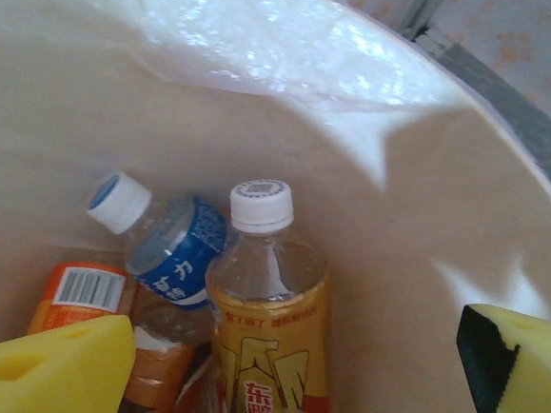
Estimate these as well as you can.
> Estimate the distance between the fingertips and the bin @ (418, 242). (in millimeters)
78 mm
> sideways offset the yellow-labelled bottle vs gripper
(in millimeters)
left: 10 mm
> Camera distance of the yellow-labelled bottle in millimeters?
164 mm
